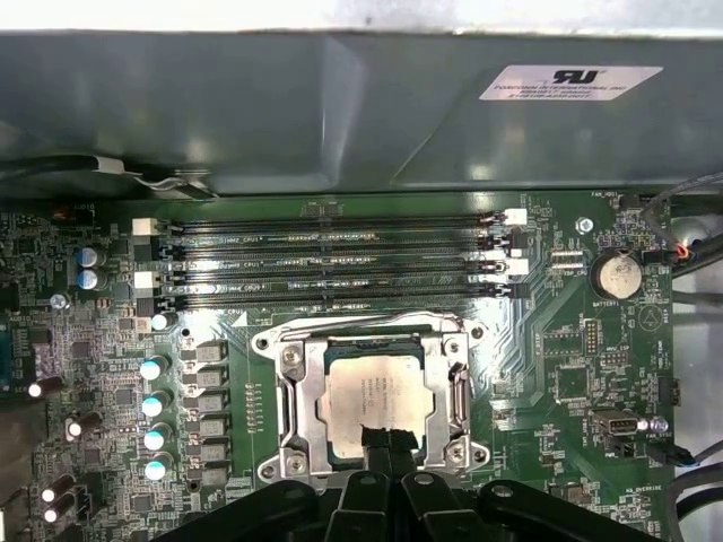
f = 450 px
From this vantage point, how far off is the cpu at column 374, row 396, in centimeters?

The depth is 19.1 cm.

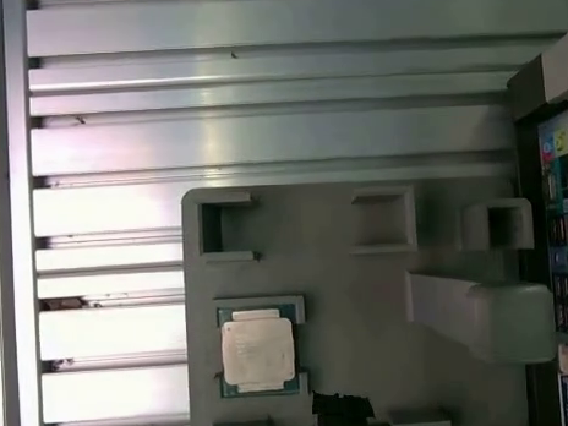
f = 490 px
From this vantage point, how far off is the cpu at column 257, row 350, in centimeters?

The depth is 29.2 cm.

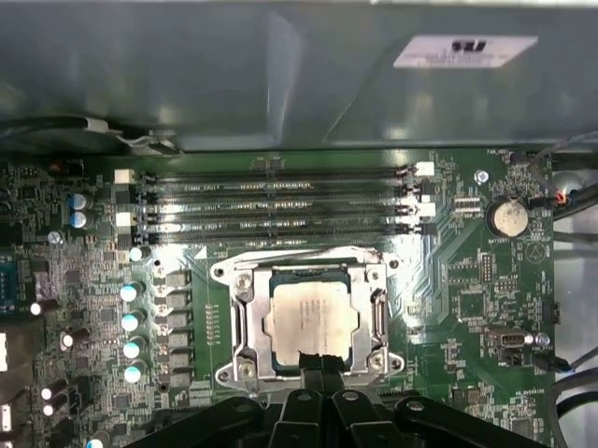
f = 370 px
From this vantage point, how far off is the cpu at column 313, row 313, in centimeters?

The depth is 19.5 cm.

